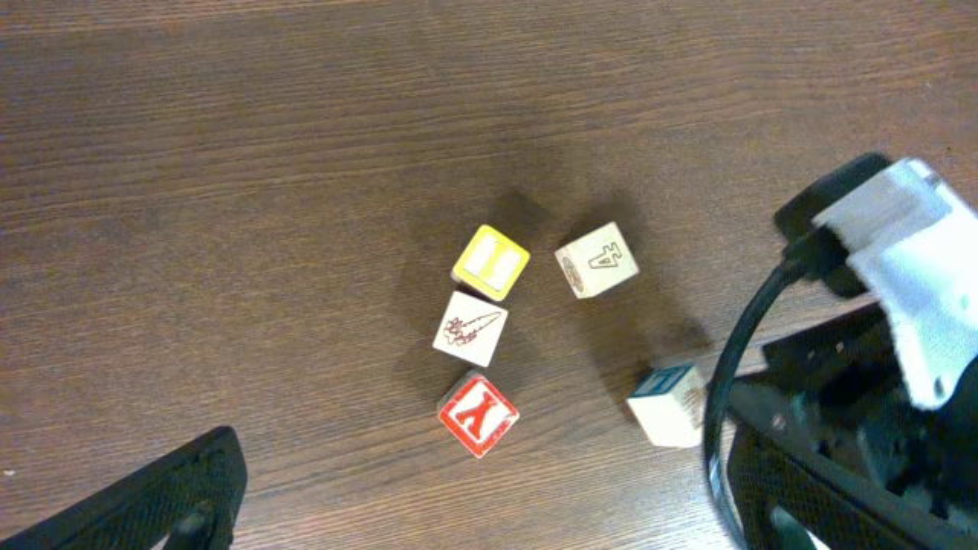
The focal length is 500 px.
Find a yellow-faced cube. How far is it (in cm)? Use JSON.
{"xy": [491, 265], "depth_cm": 25.3}
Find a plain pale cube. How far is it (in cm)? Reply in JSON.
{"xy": [596, 260], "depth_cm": 26.0}
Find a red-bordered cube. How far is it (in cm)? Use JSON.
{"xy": [477, 413], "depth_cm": 24.5}
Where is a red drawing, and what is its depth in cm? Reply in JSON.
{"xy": [456, 336], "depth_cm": 24.8}
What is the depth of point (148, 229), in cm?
26.5
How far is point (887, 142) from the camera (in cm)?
32.2
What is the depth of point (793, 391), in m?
0.182
